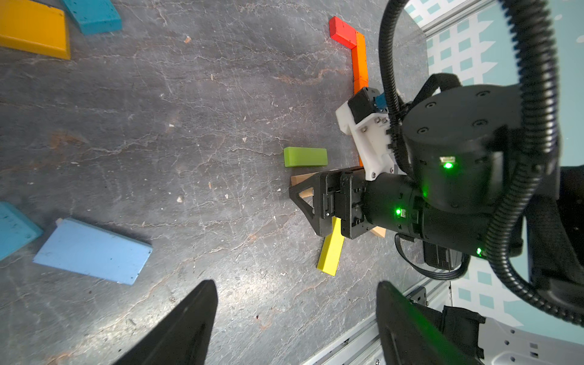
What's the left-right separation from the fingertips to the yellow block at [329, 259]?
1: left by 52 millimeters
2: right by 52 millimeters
2
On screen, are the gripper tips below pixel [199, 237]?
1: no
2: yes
2
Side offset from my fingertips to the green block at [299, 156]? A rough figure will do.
Right by 7 millimeters
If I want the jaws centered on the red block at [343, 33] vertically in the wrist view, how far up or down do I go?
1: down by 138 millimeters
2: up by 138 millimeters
2
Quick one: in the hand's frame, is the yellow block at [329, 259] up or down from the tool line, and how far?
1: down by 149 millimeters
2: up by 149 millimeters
1
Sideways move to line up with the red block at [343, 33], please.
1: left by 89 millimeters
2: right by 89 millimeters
2
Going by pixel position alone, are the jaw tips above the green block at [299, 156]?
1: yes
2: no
2
